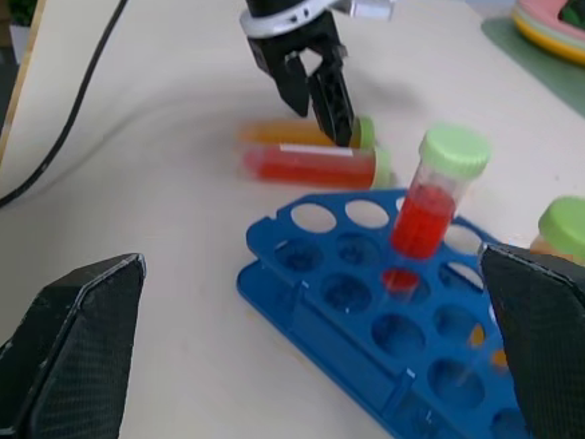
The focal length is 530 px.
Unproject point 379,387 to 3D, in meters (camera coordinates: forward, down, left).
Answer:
(0.264, 0.084, -0.043)

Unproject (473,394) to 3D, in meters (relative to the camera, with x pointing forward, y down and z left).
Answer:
(0.253, 0.083, -0.086)

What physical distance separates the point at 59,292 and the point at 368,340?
20.5 centimetres

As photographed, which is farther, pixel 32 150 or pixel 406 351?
pixel 32 150

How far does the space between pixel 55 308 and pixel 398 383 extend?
0.693 feet

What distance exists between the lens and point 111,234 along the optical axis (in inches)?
13.32

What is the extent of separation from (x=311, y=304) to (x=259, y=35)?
20.5 centimetres

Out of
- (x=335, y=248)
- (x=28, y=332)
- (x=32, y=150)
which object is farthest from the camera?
(x=32, y=150)

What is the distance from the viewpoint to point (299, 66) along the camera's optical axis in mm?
405

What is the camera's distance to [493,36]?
0.723 m

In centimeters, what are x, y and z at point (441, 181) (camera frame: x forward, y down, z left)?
(26.9, -1.9, -7.4)

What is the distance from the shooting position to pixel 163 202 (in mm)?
370

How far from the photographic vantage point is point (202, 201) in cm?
37.8

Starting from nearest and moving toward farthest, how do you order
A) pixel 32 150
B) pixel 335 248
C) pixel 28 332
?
pixel 28 332
pixel 335 248
pixel 32 150

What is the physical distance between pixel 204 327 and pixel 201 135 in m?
0.190

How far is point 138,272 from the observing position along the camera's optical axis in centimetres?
9.7

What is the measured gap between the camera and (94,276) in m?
0.079

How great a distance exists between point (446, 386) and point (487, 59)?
52.2 cm

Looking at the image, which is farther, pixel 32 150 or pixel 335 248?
pixel 32 150

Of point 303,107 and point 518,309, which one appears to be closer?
point 518,309

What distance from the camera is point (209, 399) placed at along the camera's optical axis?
10.54 inches

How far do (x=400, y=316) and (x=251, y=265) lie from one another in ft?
0.339

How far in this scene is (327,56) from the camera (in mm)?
387
